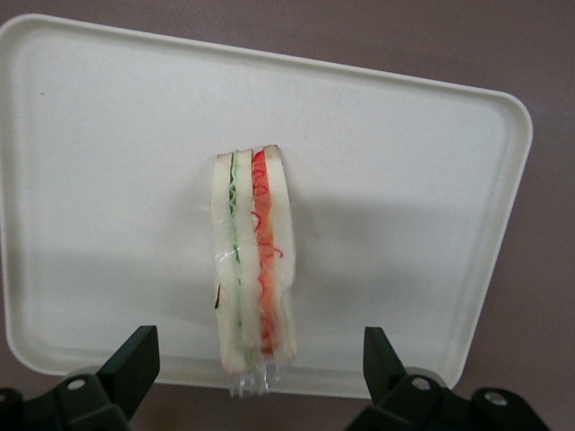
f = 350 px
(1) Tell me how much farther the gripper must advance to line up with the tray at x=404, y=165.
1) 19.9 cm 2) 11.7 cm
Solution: 2
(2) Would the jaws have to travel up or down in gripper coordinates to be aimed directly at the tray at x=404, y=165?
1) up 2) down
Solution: 1
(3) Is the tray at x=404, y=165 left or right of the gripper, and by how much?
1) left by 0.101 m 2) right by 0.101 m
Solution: 2
